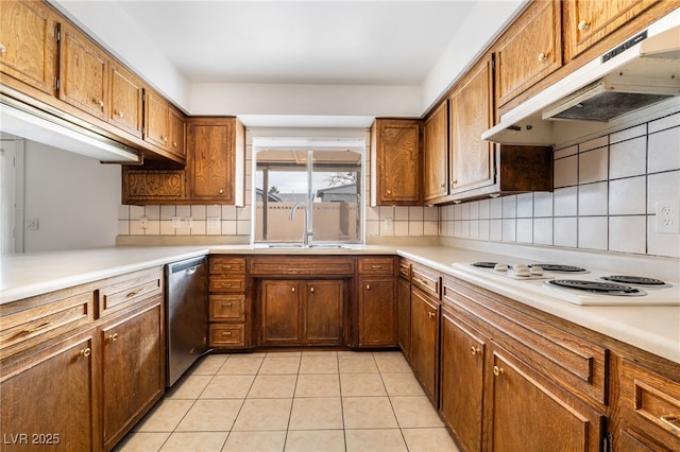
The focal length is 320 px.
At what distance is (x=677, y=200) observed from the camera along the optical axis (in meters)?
1.08

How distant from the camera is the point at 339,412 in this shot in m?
1.82

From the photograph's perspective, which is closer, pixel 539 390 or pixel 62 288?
pixel 539 390

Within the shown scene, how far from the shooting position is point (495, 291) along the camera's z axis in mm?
1117

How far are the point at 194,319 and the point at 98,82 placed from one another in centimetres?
164

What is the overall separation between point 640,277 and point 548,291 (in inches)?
21.1

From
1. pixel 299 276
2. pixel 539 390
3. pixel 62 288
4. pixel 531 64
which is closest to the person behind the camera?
pixel 539 390

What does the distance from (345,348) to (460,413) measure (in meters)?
1.35

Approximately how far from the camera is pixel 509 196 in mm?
2064

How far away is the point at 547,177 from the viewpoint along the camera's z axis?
5.49 ft

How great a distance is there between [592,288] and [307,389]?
1715 mm

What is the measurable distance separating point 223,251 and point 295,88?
5.13 feet

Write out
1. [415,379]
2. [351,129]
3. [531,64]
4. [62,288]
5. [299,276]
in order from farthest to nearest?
[351,129]
[299,276]
[415,379]
[531,64]
[62,288]

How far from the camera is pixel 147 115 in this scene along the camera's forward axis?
7.48 feet

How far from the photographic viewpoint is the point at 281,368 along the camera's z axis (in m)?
2.37

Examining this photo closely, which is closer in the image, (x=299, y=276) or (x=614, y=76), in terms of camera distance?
(x=614, y=76)

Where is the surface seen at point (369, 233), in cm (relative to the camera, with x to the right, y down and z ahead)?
(30, 8, 322)

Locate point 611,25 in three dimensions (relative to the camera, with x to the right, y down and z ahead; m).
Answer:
(0.87, -0.64, 1.02)

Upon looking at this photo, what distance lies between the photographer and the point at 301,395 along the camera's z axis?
199 cm

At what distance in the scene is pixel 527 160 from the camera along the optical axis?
1677mm

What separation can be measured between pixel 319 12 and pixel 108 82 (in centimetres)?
131

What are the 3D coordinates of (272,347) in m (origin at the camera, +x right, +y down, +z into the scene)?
(-0.57, 1.02, 2.67)

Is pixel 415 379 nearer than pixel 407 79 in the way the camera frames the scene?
Yes
